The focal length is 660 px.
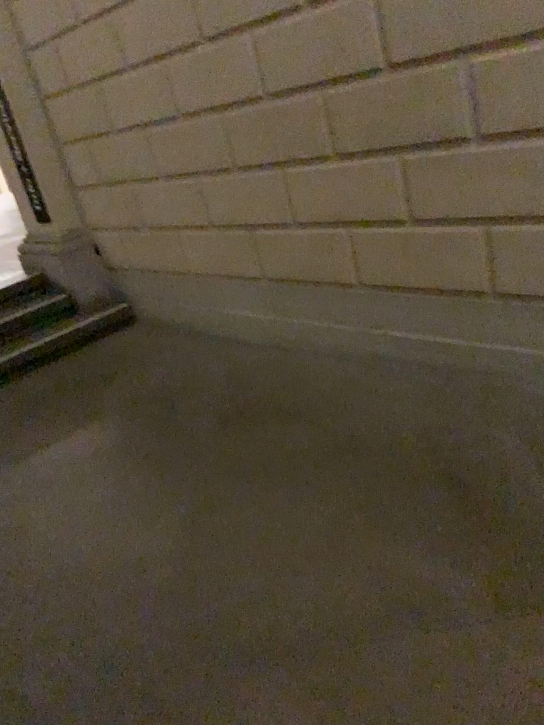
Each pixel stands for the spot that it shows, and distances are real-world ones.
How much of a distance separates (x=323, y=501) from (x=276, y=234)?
1475 mm

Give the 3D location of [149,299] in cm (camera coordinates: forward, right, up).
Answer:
(430, -80, 41)

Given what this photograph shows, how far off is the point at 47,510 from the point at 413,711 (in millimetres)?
1619

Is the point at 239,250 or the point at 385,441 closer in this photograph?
the point at 385,441

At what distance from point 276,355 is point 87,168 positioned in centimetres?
185

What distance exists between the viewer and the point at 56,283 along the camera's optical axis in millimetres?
4561

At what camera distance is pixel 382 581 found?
175 cm

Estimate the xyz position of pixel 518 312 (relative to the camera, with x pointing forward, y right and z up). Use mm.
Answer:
(2382, 896, 184)

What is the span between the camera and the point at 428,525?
1913 millimetres

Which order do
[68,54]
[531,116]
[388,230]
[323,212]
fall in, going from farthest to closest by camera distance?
1. [68,54]
2. [323,212]
3. [388,230]
4. [531,116]

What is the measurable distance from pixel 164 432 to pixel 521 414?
146 centimetres

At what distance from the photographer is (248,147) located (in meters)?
3.02

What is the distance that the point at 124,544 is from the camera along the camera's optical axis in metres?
2.19

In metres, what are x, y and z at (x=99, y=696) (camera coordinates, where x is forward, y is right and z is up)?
(1.62, -0.42, -0.82)

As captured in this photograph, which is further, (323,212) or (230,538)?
(323,212)

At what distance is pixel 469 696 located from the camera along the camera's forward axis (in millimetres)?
1388

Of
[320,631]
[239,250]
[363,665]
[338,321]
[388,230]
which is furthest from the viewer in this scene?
[239,250]

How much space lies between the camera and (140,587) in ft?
6.43

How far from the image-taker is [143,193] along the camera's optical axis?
151 inches

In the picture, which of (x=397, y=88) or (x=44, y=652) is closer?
(x=44, y=652)

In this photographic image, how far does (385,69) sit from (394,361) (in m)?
1.21

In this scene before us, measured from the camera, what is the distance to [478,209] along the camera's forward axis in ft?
7.61

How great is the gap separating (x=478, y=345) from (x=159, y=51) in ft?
6.74
